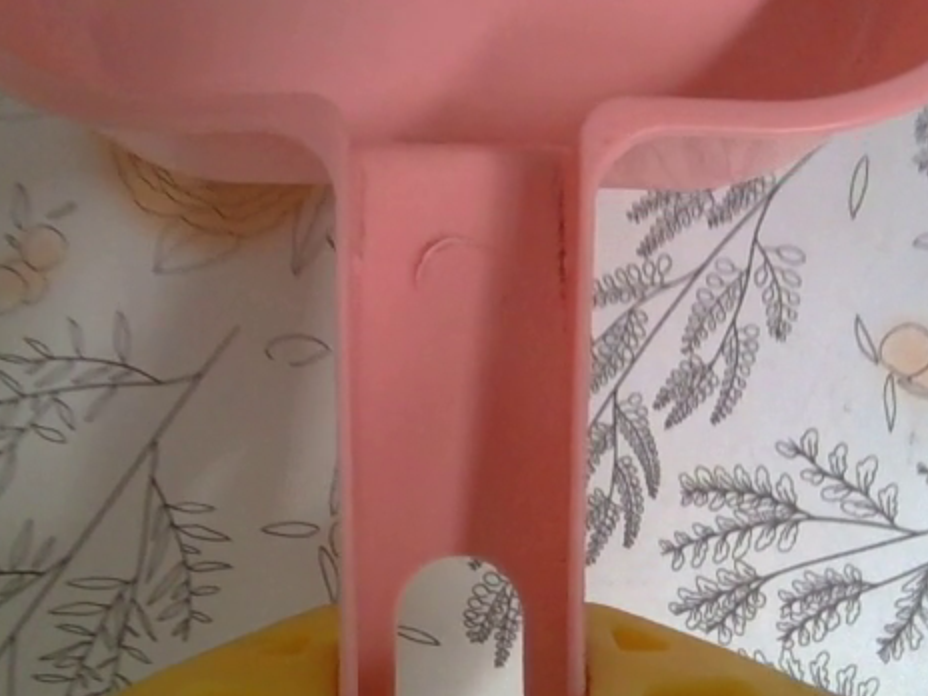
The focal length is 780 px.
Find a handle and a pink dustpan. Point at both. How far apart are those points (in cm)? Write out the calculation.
Handle: pixel (463, 269), depth: about 8.0 cm
Pink dustpan: pixel (463, 51), depth: about 11.2 cm
Gap across the image: about 3.5 cm
Depth gap = 11.2 - 8.0 = 3.2 cm
Straight-line distance = sqrt(gap across the image^2 + depth gap^2) = sqrt(3.5^2 + 3.2^2) = 4.7 cm
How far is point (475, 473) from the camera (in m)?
0.078
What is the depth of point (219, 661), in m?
0.076
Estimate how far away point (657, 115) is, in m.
0.074
